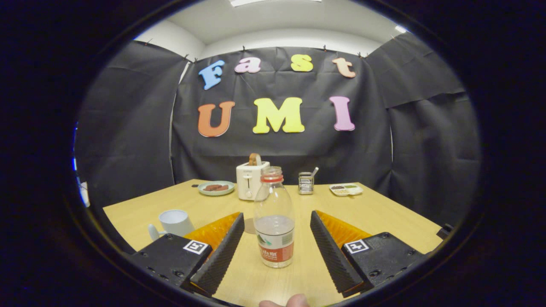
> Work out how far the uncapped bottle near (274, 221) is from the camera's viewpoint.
It's 16.0 centimetres away.
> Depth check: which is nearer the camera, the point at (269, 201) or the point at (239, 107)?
The point at (269, 201) is in front.
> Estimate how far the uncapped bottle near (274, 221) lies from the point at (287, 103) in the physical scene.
roughly 92.5 centimetres
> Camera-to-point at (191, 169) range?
99.8 centimetres.
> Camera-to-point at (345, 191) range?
Its depth is about 59.4 centimetres.
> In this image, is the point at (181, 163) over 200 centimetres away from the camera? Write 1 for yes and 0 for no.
0
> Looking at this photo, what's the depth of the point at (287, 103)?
Around 90.9 centimetres.
